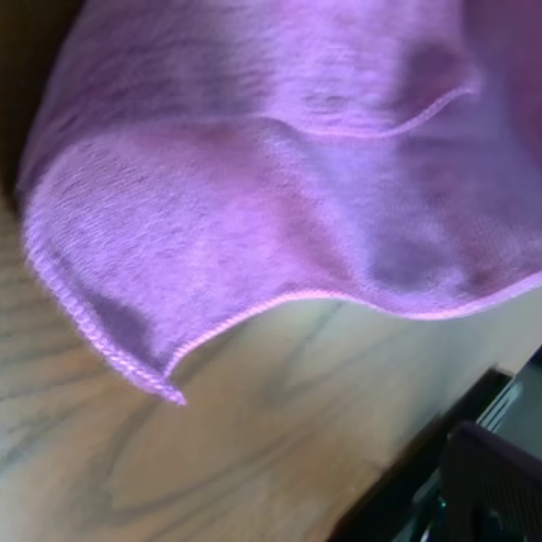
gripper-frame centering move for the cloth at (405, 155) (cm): right by 7.6, up by 2.9
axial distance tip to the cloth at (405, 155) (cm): 12.2
